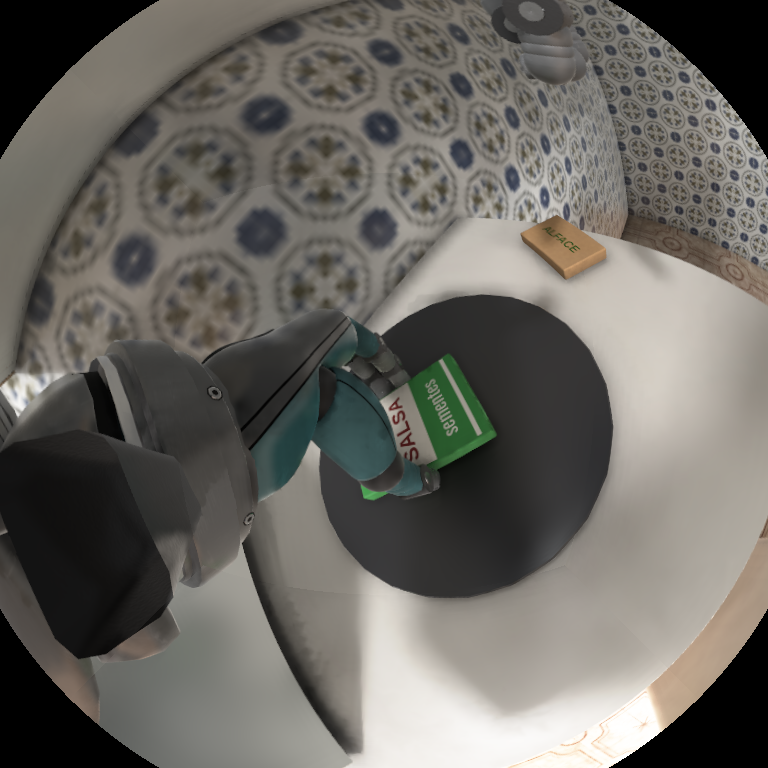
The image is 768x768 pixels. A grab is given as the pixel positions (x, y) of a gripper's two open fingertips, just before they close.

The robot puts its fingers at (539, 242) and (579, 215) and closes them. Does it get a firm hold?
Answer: No

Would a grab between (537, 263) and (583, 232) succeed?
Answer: Yes

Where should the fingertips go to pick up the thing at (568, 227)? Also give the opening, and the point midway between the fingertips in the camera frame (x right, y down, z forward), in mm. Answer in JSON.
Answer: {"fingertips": [[517, 251], [576, 224]], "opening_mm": 89, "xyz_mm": [191, -171, 238]}

